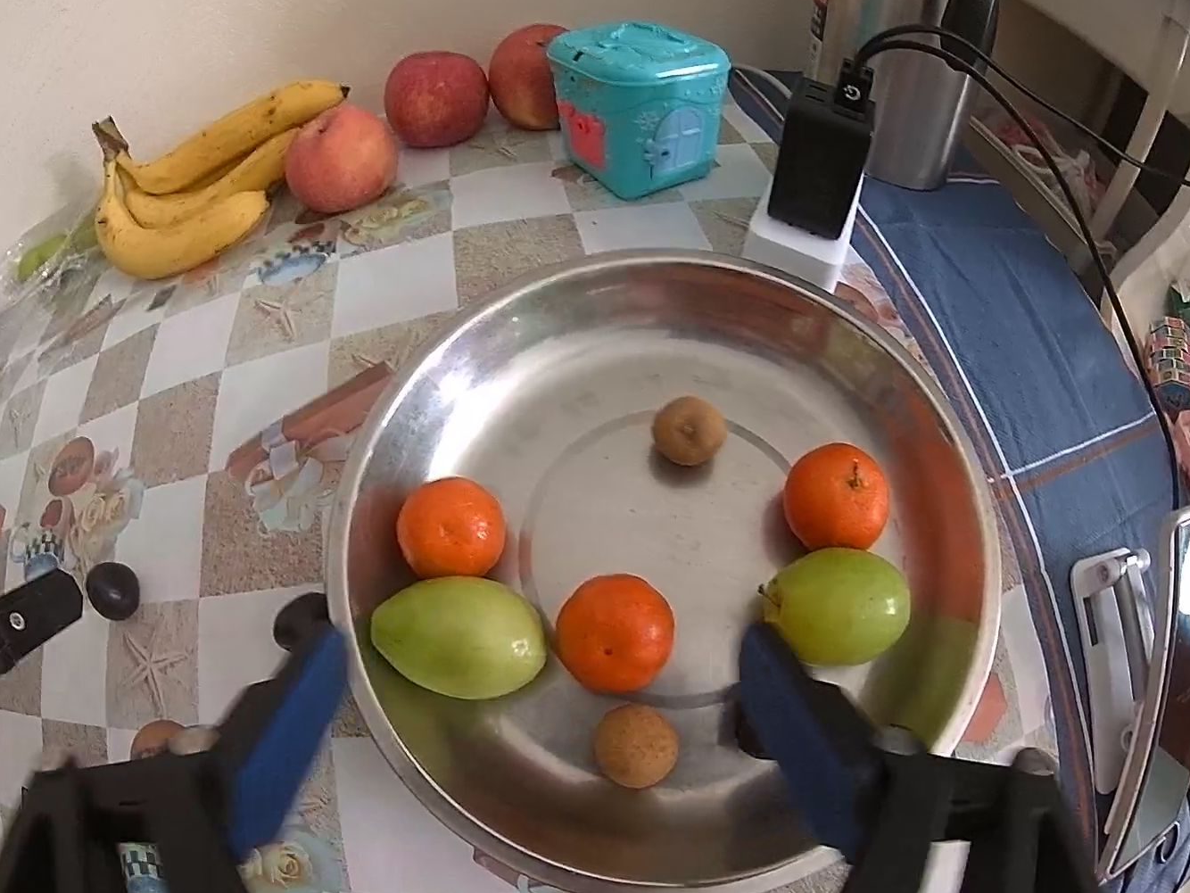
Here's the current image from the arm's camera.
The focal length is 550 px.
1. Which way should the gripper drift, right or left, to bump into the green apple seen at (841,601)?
right
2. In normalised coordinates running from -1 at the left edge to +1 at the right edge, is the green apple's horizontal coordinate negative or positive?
positive
